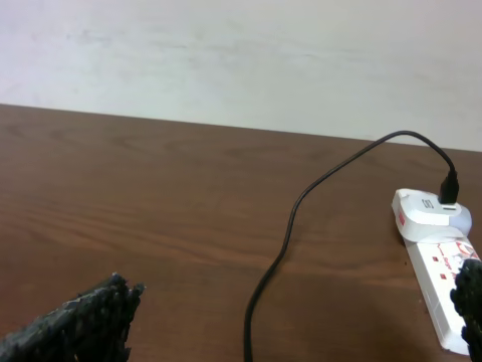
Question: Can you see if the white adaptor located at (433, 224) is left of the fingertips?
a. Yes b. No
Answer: b. No

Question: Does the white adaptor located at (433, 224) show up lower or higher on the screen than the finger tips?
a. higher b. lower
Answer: a. higher

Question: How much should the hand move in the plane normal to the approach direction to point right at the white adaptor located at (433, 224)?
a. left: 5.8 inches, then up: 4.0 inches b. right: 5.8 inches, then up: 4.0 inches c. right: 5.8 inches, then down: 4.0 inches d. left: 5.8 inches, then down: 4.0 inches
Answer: c. right: 5.8 inches, then down: 4.0 inches

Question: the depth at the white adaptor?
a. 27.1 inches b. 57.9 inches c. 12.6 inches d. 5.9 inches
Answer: c. 12.6 inches

